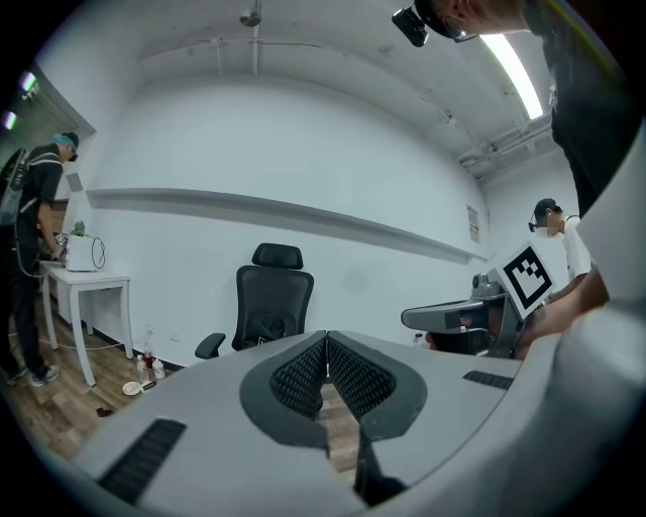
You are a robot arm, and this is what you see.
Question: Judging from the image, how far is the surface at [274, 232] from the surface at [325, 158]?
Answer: Around 71.3 centimeters.

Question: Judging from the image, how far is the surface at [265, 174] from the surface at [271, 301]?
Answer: Around 86.5 centimeters.

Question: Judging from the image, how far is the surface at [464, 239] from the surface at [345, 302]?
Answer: Around 181.3 centimeters.

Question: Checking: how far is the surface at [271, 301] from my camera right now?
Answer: Around 94.4 centimeters.

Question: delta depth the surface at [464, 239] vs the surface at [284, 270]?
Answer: Around 55.0 centimeters.

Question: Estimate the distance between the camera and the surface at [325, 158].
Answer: Around 107.5 centimeters.

